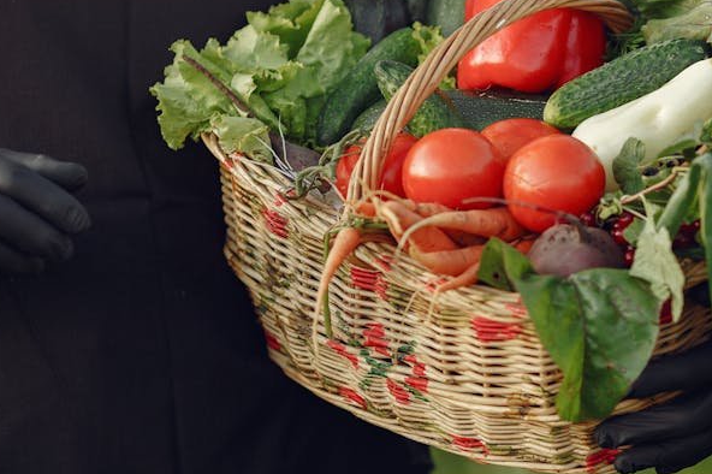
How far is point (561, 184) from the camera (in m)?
1.939
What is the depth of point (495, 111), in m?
2.119
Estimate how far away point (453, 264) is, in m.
1.912
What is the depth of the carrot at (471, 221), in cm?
193.6
